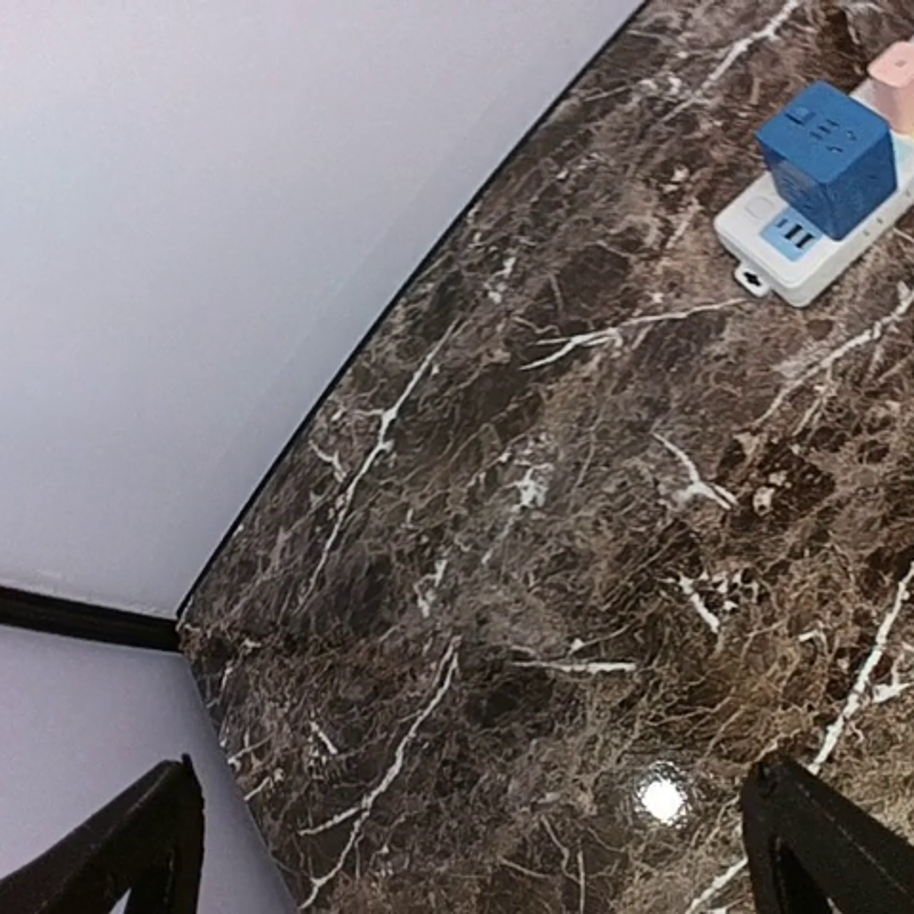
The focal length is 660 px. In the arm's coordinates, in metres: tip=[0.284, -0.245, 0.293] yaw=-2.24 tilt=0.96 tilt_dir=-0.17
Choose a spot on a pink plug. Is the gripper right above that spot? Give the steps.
Pink plug: pixel (897, 71)
Spot straight below the gripper: (777, 718)
Gap right in the image: about 0.171 m
Gap up in the image: about 0.332 m
Image right, in the arm's axes = (cos(yaw), sin(yaw)) = (cos(-2.24), sin(-2.24)) = (-0.620, -0.784)
Image up, in the arm's axes = (-sin(yaw), cos(yaw)) = (0.784, -0.620)
Move = gap right * image right + gap up * image up = 0.171 * (-0.620, -0.784) + 0.332 * (0.784, -0.620) = (0.154, -0.340) m
New position = tip + move = (0.284, -0.245) + (0.154, -0.340) = (0.438, -0.585) m
Distance to move = sqrt(0.154^2 + (-0.340)^2) = 0.373 m
Lined up (within 0.02 m)? 0.373 >= 0.02, so no
